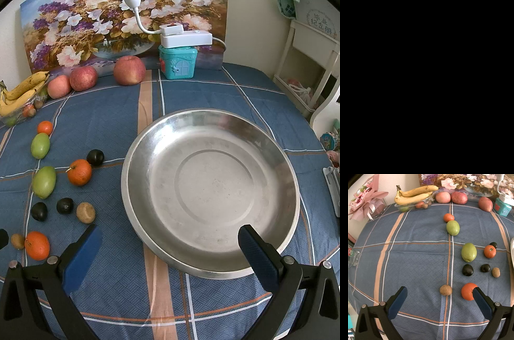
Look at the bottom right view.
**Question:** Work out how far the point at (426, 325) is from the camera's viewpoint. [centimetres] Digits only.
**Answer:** 13.6

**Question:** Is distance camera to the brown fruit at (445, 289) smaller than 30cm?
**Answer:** yes

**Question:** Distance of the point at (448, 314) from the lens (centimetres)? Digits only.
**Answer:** 14.2

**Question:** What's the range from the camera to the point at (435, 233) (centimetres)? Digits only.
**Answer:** 23.9

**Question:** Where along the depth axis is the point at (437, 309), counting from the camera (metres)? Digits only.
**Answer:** 0.151

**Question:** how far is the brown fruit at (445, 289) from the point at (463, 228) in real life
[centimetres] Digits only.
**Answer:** 20.0

